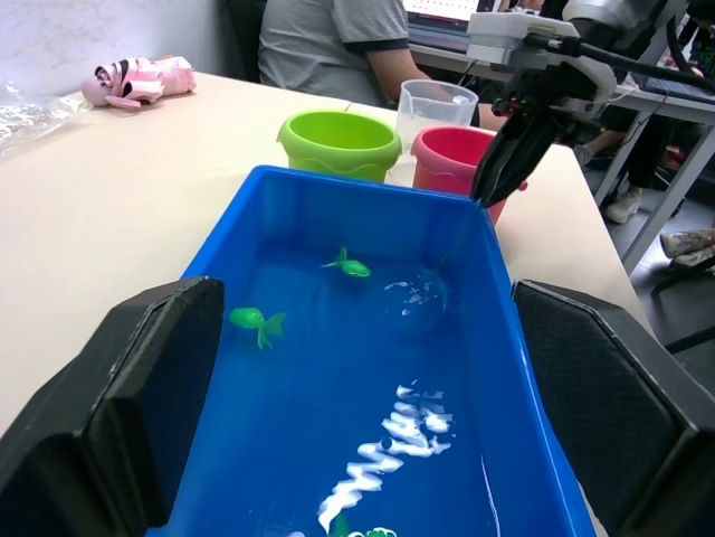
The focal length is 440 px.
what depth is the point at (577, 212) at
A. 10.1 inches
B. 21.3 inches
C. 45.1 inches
B
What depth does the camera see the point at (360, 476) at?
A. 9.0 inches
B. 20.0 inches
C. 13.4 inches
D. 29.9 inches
A
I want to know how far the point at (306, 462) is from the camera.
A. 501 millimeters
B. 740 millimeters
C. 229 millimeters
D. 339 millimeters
C
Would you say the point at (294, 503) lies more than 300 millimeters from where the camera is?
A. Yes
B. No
B
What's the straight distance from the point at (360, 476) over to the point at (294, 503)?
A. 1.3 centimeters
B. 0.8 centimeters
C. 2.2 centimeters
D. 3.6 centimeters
D
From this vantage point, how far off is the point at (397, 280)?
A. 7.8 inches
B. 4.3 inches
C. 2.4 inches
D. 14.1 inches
D
